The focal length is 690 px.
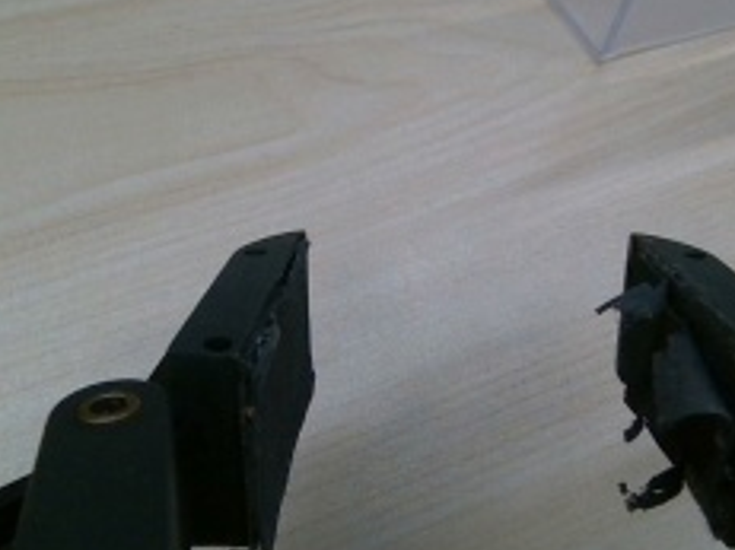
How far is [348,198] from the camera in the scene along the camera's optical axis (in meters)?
0.15

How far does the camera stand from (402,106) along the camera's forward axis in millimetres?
166

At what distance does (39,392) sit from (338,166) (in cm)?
7.5

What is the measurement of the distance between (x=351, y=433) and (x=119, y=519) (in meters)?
0.07

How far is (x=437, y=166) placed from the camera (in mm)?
157

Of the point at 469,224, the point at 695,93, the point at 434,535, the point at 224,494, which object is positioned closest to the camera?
the point at 224,494

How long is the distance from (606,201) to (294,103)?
0.08m

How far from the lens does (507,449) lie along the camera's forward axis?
0.406ft

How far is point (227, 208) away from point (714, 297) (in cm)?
10.1

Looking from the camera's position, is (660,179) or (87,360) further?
(660,179)

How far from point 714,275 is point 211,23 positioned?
141mm

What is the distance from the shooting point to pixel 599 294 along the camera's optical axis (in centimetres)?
14.1

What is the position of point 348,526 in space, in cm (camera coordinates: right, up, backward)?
(-0.3, -4.2, -11.7)

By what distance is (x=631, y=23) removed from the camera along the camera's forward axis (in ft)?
0.54

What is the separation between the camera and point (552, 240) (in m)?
0.15

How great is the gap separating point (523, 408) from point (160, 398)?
3.06 inches

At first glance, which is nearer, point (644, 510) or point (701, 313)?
point (701, 313)

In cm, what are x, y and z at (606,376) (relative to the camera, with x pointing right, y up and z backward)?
(4.6, -2.0, -13.1)

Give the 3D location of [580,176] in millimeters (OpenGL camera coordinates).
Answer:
(50, 23, -157)

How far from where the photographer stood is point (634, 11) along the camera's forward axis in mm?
160

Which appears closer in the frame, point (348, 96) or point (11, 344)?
point (11, 344)

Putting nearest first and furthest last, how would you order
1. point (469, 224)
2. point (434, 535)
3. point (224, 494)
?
point (224, 494), point (434, 535), point (469, 224)

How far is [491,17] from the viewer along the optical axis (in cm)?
18.4
